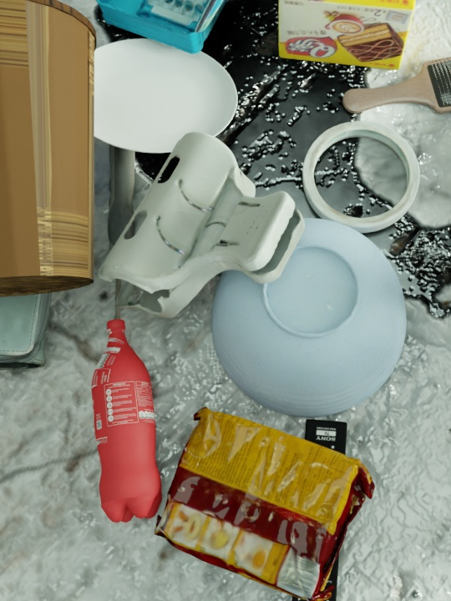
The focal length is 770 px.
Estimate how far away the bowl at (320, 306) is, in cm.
54.8
